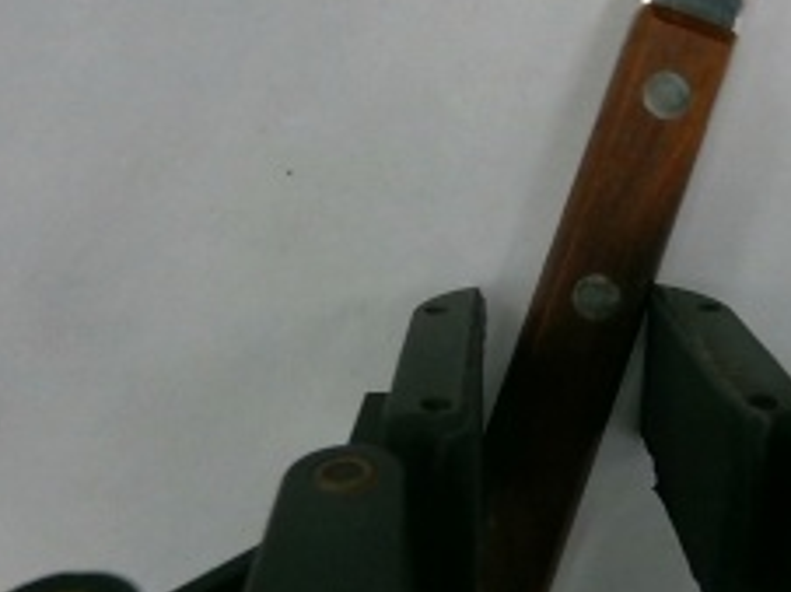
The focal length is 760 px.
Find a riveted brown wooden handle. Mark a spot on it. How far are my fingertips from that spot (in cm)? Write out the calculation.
Where the fingertips would meet: at (568, 348), depth ≈ 11.4 cm
Riveted brown wooden handle: at (579, 334), depth ≈ 9.0 cm
Forward = object depth - fingertip depth = 9.0 - 11.4 = -2.4 cm
Right of the fingertips ≈ -0.1 cm
Down from the fingertips ≈ -0.3 cm
Total distance = sqrt(forward^2 + right^2 + down^2) = sqrt((-2.4)^2 + (-0.1)^2 + (-0.3)^2) = 2.4 cm
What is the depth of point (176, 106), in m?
0.105
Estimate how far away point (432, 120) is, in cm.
10.5
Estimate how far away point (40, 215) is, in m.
0.107
